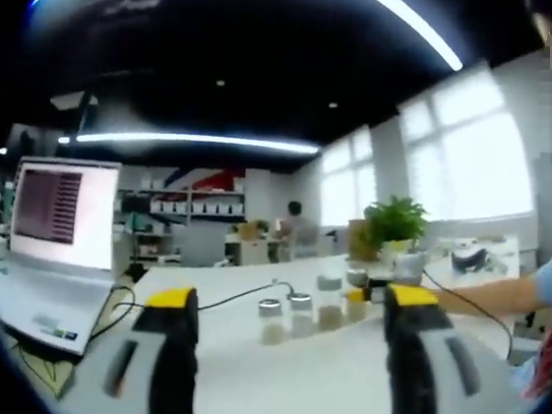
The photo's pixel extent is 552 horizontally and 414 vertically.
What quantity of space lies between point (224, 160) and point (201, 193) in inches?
45.10

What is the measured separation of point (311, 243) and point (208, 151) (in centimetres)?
378.7

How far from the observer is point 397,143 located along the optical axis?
8.510 ft

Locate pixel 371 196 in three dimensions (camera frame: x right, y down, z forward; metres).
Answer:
(1.597, -0.174, 3.180)

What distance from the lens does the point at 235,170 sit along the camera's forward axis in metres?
5.50

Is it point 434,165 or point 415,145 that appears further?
point 415,145

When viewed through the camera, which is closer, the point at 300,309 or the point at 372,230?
the point at 300,309

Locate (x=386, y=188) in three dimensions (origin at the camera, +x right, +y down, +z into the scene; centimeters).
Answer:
(170.0, -28.1, 284.3)

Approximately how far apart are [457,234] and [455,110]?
1.53 metres

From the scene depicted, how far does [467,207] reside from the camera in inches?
61.19

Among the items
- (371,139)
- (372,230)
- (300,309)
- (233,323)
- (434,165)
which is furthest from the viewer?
(371,139)

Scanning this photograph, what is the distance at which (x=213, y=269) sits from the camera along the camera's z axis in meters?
1.03

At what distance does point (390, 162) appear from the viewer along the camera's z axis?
275.2 centimetres

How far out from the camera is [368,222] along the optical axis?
41.60 inches

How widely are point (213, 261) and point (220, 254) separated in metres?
0.10

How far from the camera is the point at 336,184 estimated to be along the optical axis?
4.14 metres

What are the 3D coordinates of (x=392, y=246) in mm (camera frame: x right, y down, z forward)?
(559, 197, 870)

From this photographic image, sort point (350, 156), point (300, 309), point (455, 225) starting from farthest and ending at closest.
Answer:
1. point (350, 156)
2. point (455, 225)
3. point (300, 309)

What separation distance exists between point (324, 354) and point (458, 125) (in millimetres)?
2769

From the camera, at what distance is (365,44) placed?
5.054 ft

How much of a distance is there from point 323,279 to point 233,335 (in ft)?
0.76

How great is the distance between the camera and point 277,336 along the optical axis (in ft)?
1.14

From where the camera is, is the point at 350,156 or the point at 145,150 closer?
the point at 350,156
